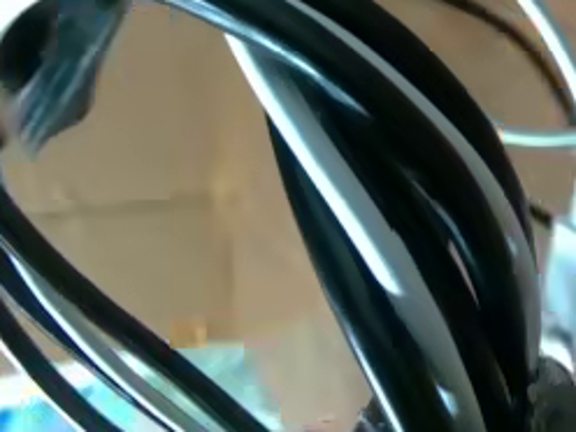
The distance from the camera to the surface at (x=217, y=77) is 961mm.
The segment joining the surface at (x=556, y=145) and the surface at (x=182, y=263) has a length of 828mm.
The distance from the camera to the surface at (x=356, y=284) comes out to 79mm.
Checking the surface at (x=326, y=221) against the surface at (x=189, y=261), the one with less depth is the surface at (x=326, y=221).
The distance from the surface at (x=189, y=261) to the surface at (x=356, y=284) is 978mm.
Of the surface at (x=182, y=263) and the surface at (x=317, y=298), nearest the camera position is the surface at (x=317, y=298).
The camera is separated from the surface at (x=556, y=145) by 253mm.
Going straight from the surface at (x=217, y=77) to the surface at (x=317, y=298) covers 423mm.
